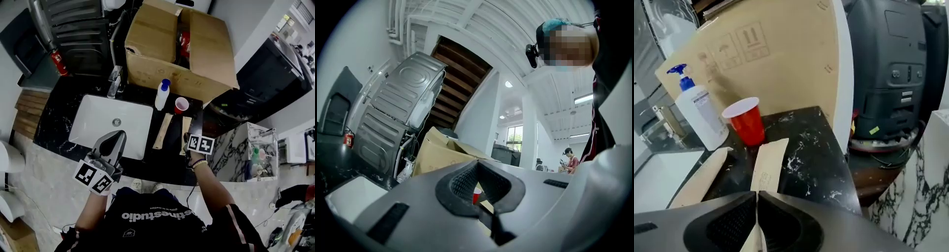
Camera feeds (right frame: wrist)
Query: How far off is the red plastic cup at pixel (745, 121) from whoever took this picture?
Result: The depth is 17.6 cm.
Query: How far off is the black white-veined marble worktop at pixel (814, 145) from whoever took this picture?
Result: The depth is 18.9 cm.
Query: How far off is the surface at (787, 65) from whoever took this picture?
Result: The depth is 22.3 cm.
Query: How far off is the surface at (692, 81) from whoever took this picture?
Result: The depth is 16.9 cm.
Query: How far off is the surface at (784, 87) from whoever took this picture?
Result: The depth is 25.5 cm.
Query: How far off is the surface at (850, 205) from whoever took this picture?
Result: The depth is 12.1 cm.
